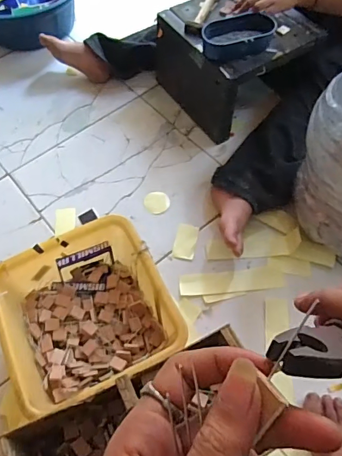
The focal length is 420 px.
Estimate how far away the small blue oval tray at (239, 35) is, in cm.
89.2
